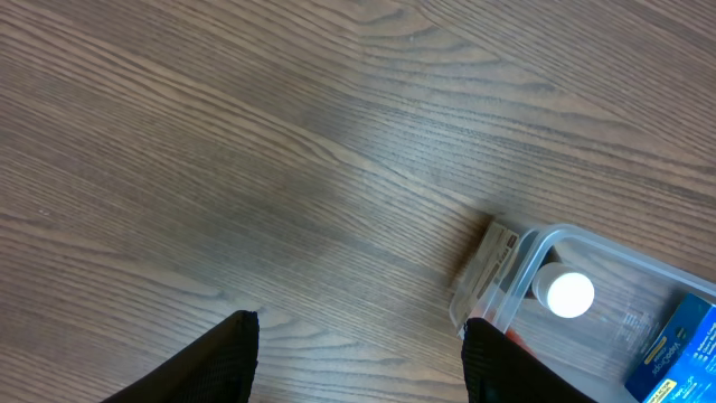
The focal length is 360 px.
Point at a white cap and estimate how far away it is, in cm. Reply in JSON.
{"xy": [563, 289], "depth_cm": 21.8}
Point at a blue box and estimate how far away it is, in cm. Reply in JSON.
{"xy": [672, 376], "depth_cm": 32.7}
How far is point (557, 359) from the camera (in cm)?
35.8
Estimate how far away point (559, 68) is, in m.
0.31
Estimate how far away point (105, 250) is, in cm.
31.2
